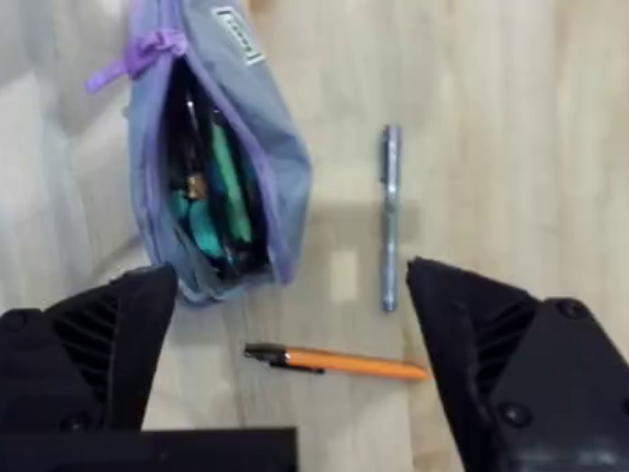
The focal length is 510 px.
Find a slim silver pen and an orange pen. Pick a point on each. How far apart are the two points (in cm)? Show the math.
Slim silver pen: pixel (391, 215), depth ≈ 38.3 cm
Orange pen: pixel (340, 363), depth ≈ 39.1 cm
Difference in the image plane ≈ 12.0 cm
Depth difference = 39.1 - 38.3 = 0.8 cm
Straight-line distance = √(difference in the image plane² + depth difference²) = √(12.0² + 0.8²) = 12.0 cm
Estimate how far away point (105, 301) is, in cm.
15.8
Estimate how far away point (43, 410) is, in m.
0.115
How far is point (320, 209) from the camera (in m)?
0.384
